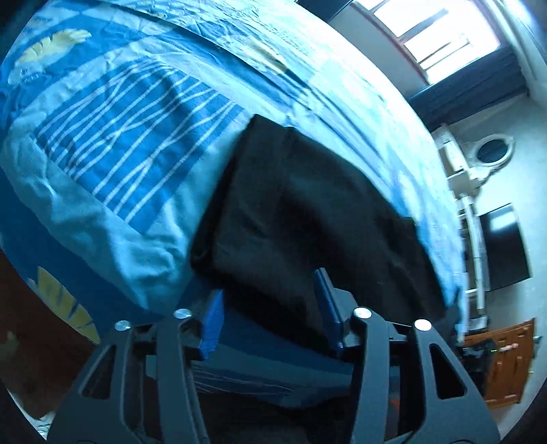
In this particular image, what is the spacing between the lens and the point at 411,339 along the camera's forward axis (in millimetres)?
58

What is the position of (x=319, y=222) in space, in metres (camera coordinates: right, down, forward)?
(0.037, 0.001, 0.169)

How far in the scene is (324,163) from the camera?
0.20 m

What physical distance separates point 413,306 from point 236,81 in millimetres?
384

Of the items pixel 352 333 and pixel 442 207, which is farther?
pixel 442 207

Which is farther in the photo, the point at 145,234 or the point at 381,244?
the point at 381,244

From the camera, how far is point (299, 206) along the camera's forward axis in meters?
0.17

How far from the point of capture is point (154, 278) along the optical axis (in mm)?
115

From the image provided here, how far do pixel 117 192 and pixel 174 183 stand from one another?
0.145 feet

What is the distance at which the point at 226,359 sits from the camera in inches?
5.05

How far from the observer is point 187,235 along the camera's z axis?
134mm

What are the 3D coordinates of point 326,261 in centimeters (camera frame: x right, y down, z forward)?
(4.3, 3.3, 16.7)

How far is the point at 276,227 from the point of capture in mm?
155

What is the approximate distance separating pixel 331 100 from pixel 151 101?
313 mm

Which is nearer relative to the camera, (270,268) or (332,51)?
(270,268)

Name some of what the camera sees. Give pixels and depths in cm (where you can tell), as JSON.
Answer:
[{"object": "dark screen", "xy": [506, 246]}, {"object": "blue patterned bedspread", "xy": [113, 178], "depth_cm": 11.3}, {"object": "black pants", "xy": [301, 212], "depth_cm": 16.6}]

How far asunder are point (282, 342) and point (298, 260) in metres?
0.07

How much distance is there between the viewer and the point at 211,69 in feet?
0.65
